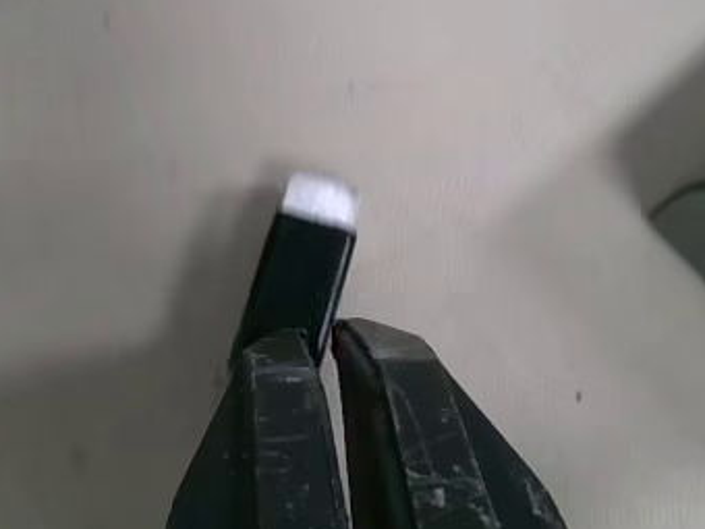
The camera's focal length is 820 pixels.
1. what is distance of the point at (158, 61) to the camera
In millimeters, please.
126 mm
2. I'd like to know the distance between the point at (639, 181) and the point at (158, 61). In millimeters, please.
77 mm
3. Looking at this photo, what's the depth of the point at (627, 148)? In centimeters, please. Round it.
13 cm
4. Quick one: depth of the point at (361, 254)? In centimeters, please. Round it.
12 cm
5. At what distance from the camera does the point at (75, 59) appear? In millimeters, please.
124 mm
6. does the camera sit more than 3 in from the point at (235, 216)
yes
